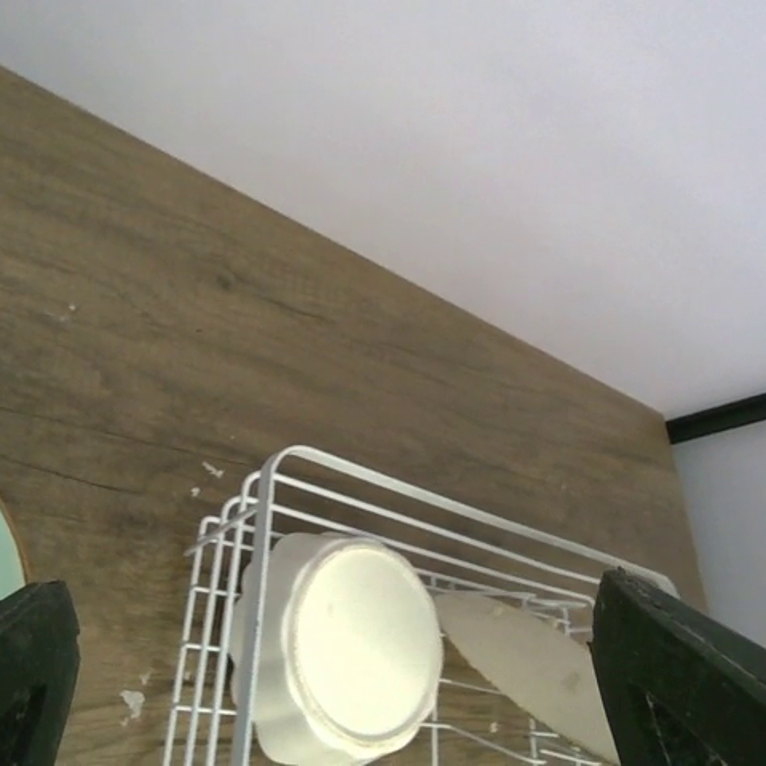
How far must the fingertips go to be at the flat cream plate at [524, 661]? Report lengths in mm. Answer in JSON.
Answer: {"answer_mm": 337}
